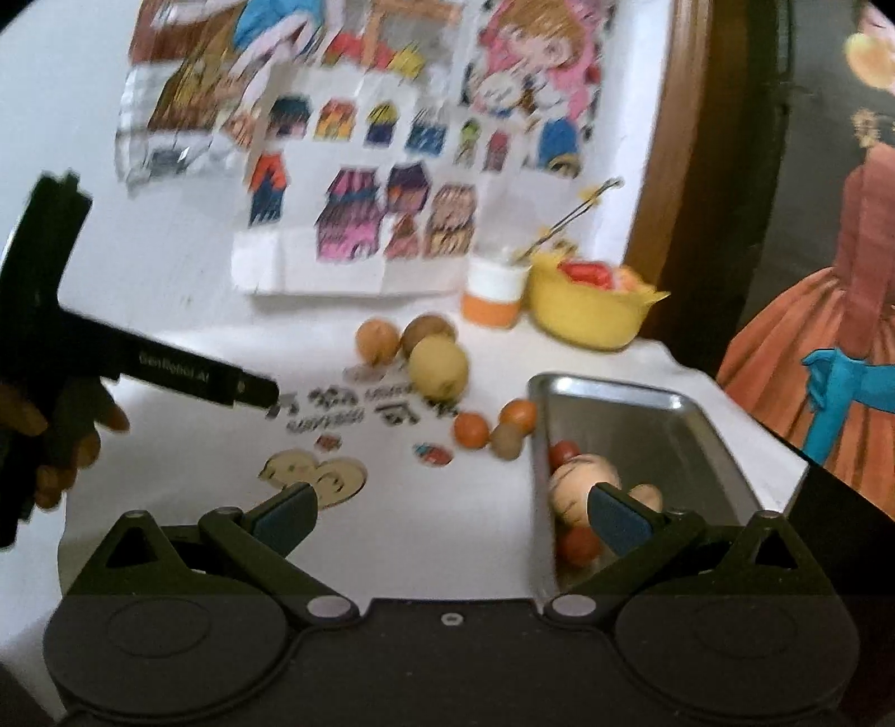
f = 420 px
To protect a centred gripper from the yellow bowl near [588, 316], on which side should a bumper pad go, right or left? right
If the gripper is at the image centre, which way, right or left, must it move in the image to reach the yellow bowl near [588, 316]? right
